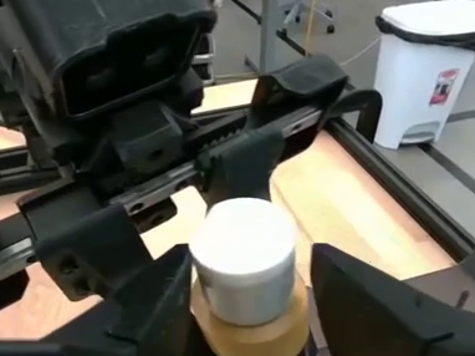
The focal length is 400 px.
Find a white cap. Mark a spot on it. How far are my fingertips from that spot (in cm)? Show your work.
Where the fingertips would meet: pixel (251, 259), depth ≈ 10.9 cm
White cap: pixel (241, 244), depth ≈ 9.3 cm
Ahead = object depth - fingertip depth = 9.3 - 10.9 = -1.6 cm
Right of the fingertips ≈ -0.4 cm
Down from the fingertips ≈ -0.6 cm
Straight-line distance = √(ahead² + right² + down²) = √((-1.6)² + (-0.4)² + (-0.6)²) = 1.8 cm
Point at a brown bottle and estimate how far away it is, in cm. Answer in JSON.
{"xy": [250, 291], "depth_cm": 9.1}
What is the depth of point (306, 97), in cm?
16.4
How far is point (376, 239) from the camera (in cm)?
39.9
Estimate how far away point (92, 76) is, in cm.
10.8
